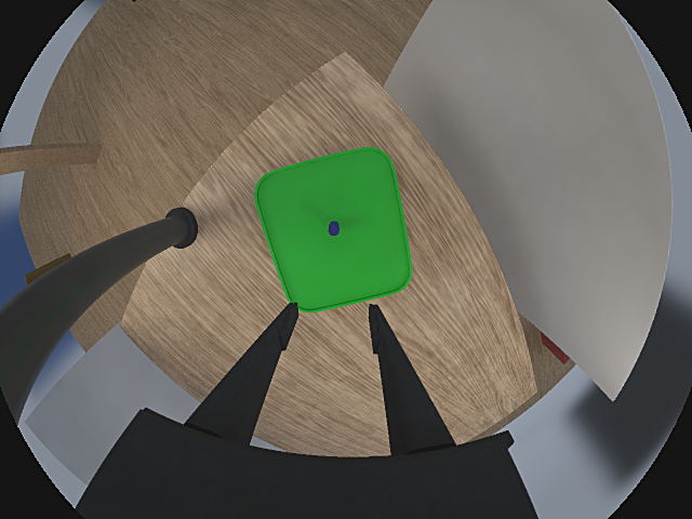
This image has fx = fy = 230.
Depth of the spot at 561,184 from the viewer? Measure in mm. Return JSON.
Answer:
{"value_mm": 358}
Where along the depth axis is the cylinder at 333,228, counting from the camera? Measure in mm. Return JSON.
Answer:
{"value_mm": 383}
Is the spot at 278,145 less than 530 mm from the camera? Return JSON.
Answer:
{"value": true}
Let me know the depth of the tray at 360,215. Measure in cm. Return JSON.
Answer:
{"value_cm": 42.6}
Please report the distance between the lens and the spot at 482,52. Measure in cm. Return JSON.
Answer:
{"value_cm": 28.2}
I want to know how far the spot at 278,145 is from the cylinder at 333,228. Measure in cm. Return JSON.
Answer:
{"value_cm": 19.2}
